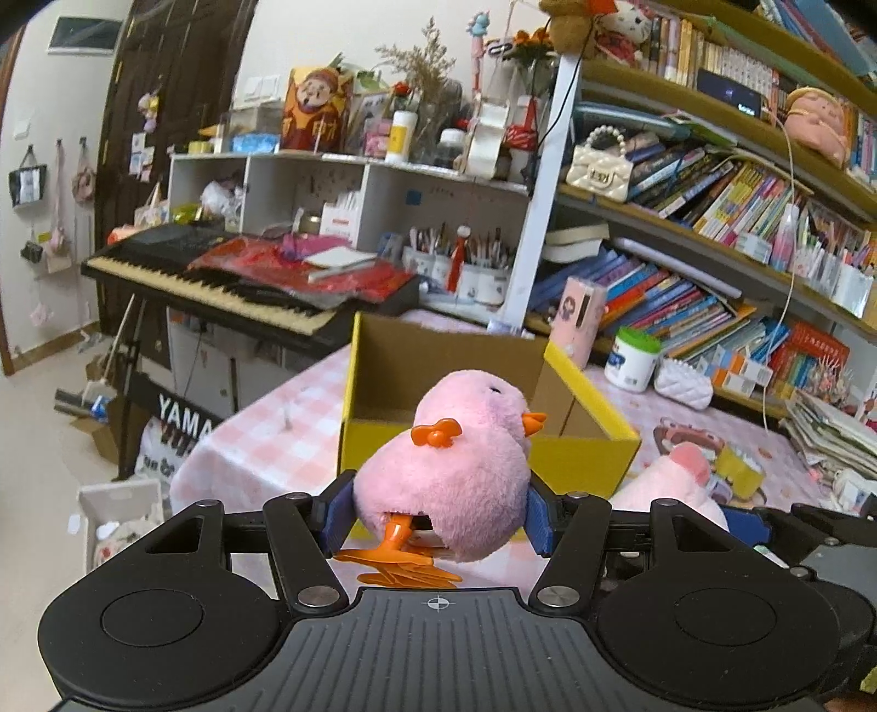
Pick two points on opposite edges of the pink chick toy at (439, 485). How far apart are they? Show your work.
Real size ≈ 4.7 cm
Edges: (389, 441), (504, 543)
Size in the image = √((504 - 389)² + (543 - 441)²) = 154 px
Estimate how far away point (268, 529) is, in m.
0.082
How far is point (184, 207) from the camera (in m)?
1.097
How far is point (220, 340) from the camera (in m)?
1.179
